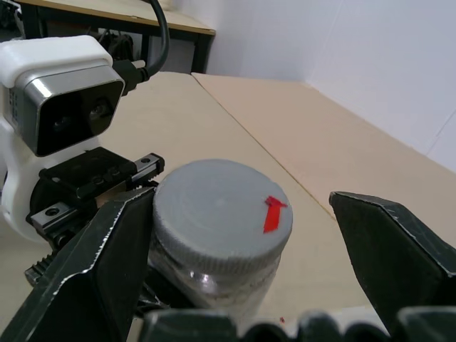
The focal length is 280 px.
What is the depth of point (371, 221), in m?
0.08
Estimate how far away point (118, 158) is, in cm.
15.7
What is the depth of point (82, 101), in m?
0.12
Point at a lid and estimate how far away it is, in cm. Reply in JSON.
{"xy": [221, 209], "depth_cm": 8.8}
